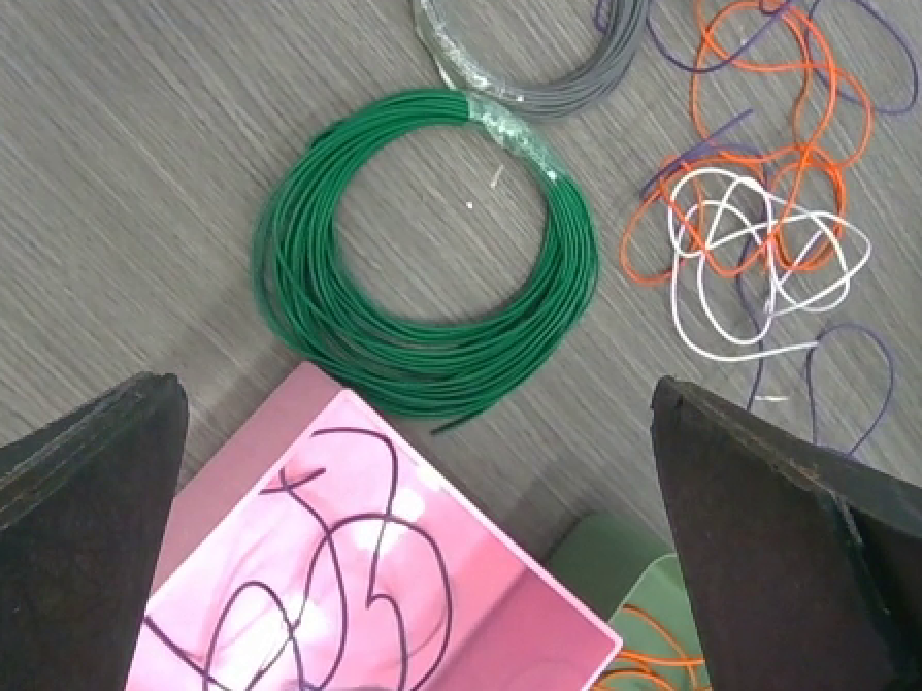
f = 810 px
Prompt: Could the fingertips reach the green coil by traveling at most 40 centimetres in a straight line?
[A] Yes
[B] No
Response: A

Prompt: So in this frame, is the shallow pink plastic tray at (527, 648) off to the left or the right of the gripper?
[A] right
[B] left
Response: A

Prompt: Considering only the image's vertical axis, to reach the green coil, which way does the shallow pink plastic tray at (527, 648) need to move?
[A] up
[B] down
Response: A

